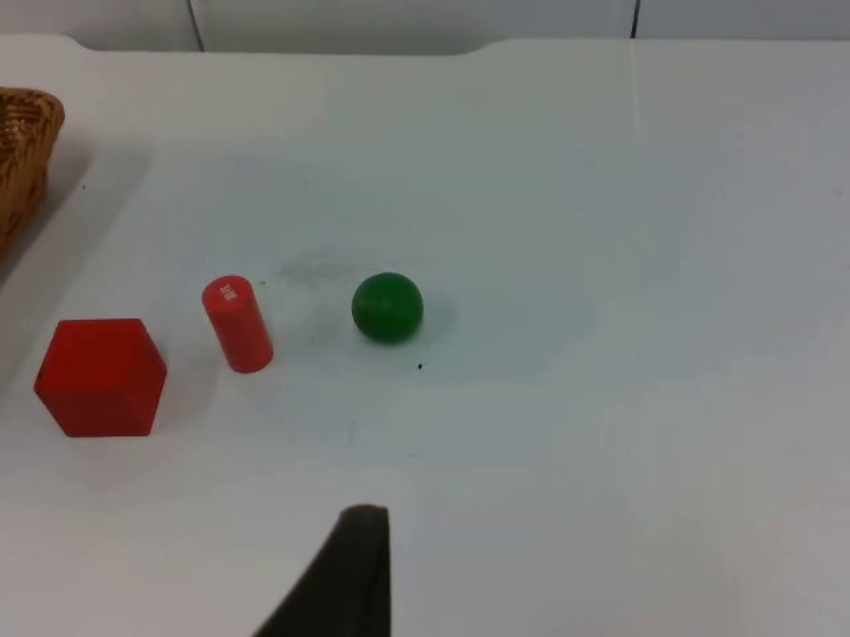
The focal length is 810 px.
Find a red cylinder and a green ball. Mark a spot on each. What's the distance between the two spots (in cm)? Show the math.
Red cylinder: pixel (237, 323), depth ≈ 47.0 cm
Green ball: pixel (388, 305), depth ≈ 49.2 cm
Difference across the image ≈ 8.8 cm
Depth difference = 49.2 − 47.0 = 2.2 cm
Straight-line distance = √(difference across the image² + depth difference²) = √(8.8² + 2.2²) = 9.1 cm
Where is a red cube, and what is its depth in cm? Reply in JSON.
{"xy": [101, 378], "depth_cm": 44.3}
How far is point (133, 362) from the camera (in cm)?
45.5
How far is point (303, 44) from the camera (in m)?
0.771
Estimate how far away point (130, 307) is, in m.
0.546
